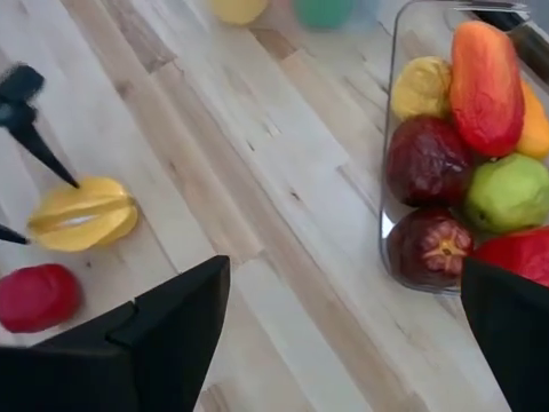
* **depth at the fruit bin at 394,247 (millimeters):** 319
* **estimated depth of the surface at 485,126 (millimeters):** 301
* **depth order the surface at 524,359 vs the surface at 262,169 - farther:** surface at 262,169
* **the surface at 200,56 camera distance (millimeters):** 461
* **the surface at 345,74 camera range (millimeters):** 424
* **spatial distance the surface at 262,169 to the fruit bin at 394,247 (millimeters):** 168
* **viewer distance to the surface at 546,64 (millimeters):** 379
* **Euclidean distance the surface at 485,126 to the surface at 345,74 (millimeters):** 178
